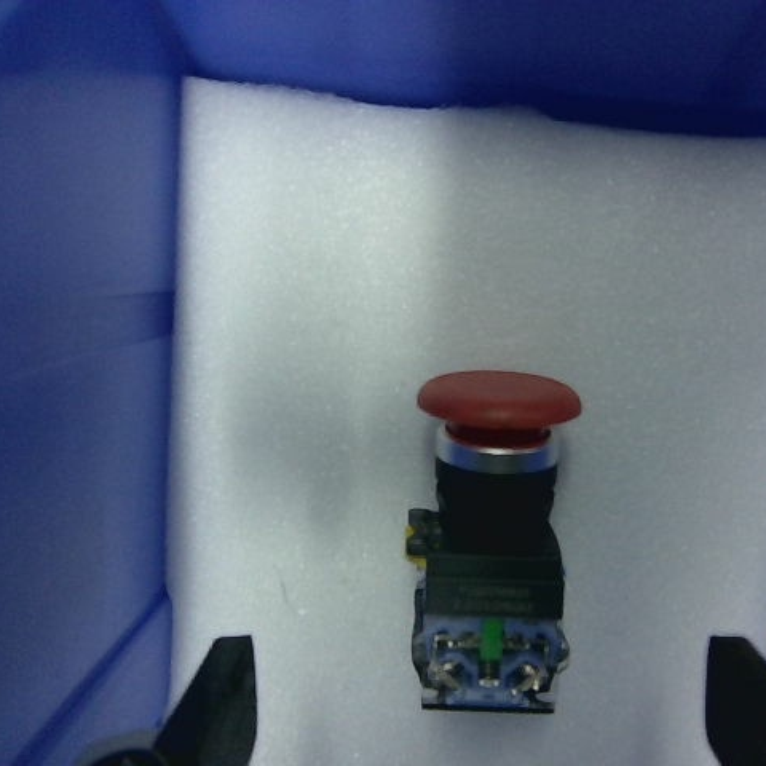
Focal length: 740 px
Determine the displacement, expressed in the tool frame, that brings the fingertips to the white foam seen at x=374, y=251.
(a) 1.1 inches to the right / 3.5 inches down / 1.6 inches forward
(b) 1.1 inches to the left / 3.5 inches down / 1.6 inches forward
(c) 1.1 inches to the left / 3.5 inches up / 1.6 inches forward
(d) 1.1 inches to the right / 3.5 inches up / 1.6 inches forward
c
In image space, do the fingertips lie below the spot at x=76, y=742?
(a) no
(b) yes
a
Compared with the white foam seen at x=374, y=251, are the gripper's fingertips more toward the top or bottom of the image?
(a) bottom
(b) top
a
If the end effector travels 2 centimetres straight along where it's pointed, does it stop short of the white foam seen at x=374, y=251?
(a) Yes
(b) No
a
